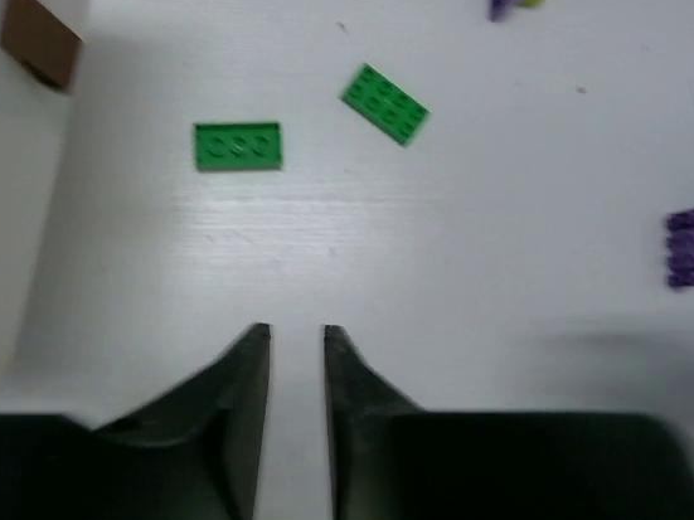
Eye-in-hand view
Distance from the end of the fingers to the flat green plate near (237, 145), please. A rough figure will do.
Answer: approx. 25 centimeters
